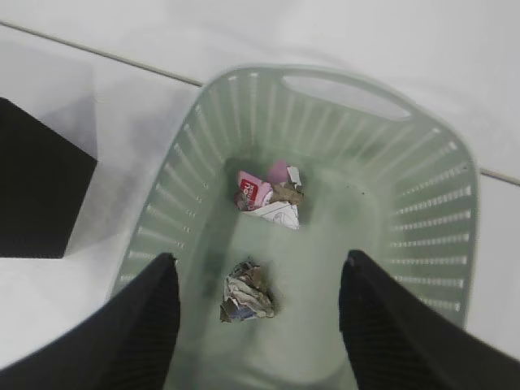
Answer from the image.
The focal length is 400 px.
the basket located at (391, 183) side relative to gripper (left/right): Right
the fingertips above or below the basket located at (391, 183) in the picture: Below
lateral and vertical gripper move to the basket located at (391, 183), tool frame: 9.1 cm right and 3.8 cm down
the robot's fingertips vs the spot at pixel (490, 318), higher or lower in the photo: Higher
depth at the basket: 26.4 cm
